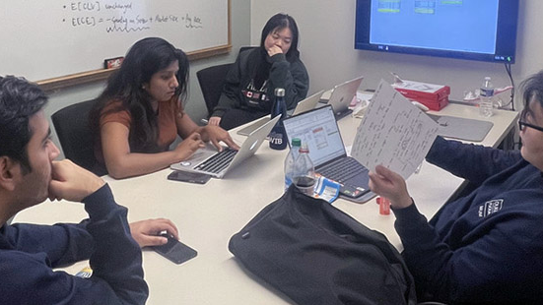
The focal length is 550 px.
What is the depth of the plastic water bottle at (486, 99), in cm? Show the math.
Edge pixels: (487, 76), (486, 117)
Real span ~ 23.5 cm
Span in the image = sqrt((487 - 486)**2 + (117 - 76)**2) = 41 px
Depth = focal length * real span / span in the image = 550 * 23.5 / 41 = 315.2 cm
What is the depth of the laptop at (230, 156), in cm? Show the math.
Edge pixels: (174, 179), (279, 116)
Real span ~ 44.7 cm
Span in the image = sqrt((279 - 174)**2 + (179 - 116)**2) = 122 px
Depth = focal length * real span / span in the image = 550 * 44.7 / 122 = 201.5 cm
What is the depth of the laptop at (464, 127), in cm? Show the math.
Edge pixels: (431, 117), (493, 124)
Real span ~ 29.7 cm
Span in the image = sqrt((493 - 431)**2 + (124 - 117)**2) = 62 px
Depth = focal length * real span / span in the image = 550 * 29.7 / 62 = 263.5 cm
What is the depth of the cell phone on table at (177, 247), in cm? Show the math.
Edge pixels: (160, 232), (197, 255)
Real span ~ 11.1 cm
Span in the image = sqrt((197 - 160)**2 + (255 - 232)**2) = 44 px
Depth = focal length * real span / span in the image = 550 * 11.1 / 44 = 138.8 cm
